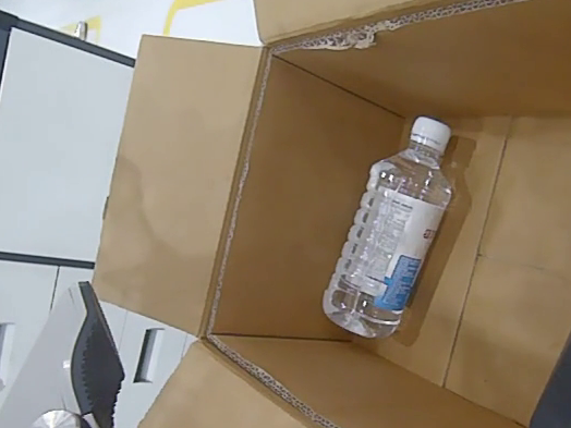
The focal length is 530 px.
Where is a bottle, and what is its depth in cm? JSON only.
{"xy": [404, 203], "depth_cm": 41.7}
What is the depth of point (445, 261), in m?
0.442
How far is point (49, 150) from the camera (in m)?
0.832
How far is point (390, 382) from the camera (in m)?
0.403
